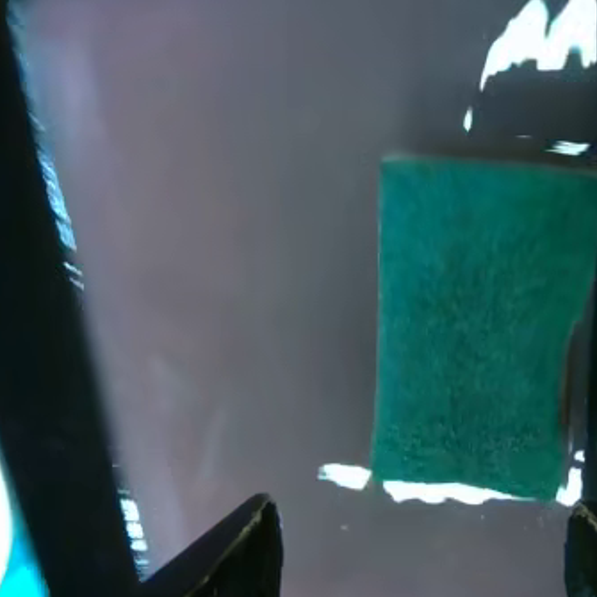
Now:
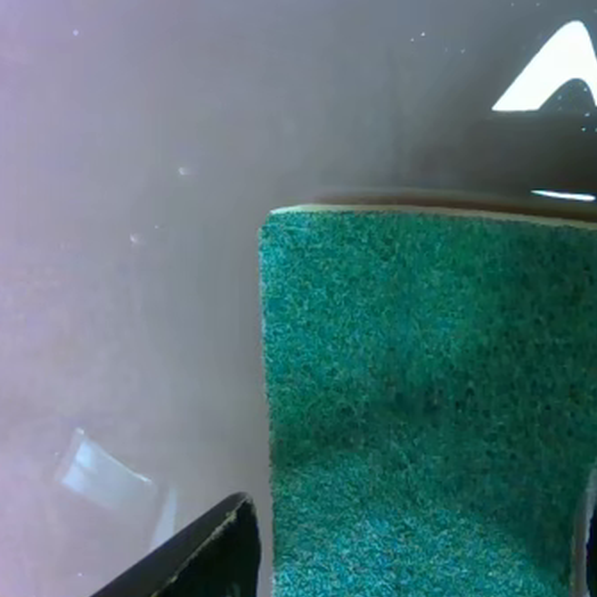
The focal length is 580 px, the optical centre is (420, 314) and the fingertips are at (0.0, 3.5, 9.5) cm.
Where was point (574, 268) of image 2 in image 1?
[565, 203]
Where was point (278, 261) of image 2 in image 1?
[392, 194]
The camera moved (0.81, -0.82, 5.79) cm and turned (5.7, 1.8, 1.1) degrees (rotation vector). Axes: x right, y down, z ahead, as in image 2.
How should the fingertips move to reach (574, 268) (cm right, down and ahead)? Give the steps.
In image 1: (565, 203)
Lens distortion: small
Corrected for the turn = (565, 203) rotated by (-5.7, -1.8, -1.1) degrees = (542, 260)
Disparity in x = 542 - 574 = -32 px
Pixels from centre = 542 - 420 = 122 px
Depth = (focal length × move right - pixels from centre × move ahead) / disparity = (580 × 0.81 - 122 × 5.79) / (-32) = (469.8 - 706.38) / (-32) = -236.58 / (-32) = 7.4 cm
Right of the camera = (x - centre x) × depth / focal length = (574 - 420) × 7.4 / 580 = 2.0 cm
Down from the camera = (y - centre y) × depth / focal length = (268 - 314) × 7.4 / 580 = -0.6 cm
Offset = (right, down, depth) - fingertips = (2.0, -0.6, 7.4) - (0.0, 3.5, 9.5) = (2.0, -4.1, -2.1) cm
Between the fingers? no
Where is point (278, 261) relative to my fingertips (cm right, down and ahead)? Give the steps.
In image 1: (392, 194)
Lens distortion: small
Corrected for the turn = (392, 194) rotated by (-5.7, -1.8, -1.1) degrees = (373, 254)
Disparity in x = 373 - 278 = 95 px
Pixels from centre = 373 - 420 = -47 px
Depth = (focal length × move right - pixels from centre × move ahead) / disparity = (580 × 0.81 - (-47) × 5.79) / 95 = (469.8 - (-272.13)) / 95 = 741.93 / 95 = 7.8 cm
Right of the camera = (x - centre x) × depth / focal length = (278 - 420) × 7.8 / 580 = -1.9 cm
Down from the camera = (y - centre y) × depth / focal length = (261 - 314) × 7.8 / 580 = -0.7 cm
Offset = (right, down, depth) - fingertips = (-1.9, -0.7, 7.8) - (0.0, 3.5, 9.5) = (-1.9, -4.2, -1.7) cm
Between the fingers? no
